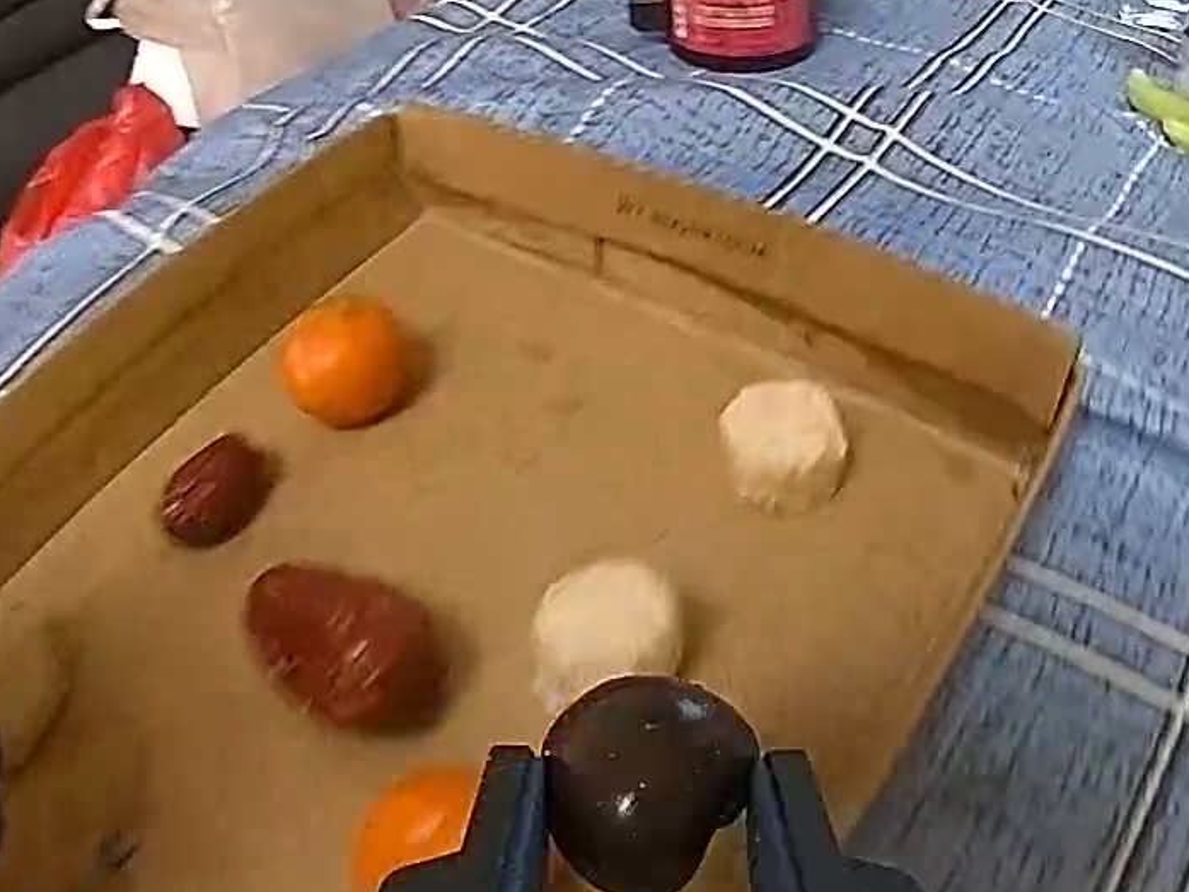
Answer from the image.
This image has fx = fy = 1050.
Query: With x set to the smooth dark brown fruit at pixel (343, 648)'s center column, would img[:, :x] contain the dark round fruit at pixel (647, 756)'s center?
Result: no
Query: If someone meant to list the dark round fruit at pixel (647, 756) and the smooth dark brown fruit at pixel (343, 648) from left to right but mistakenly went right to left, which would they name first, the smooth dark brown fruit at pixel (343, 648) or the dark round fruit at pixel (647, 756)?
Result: the dark round fruit
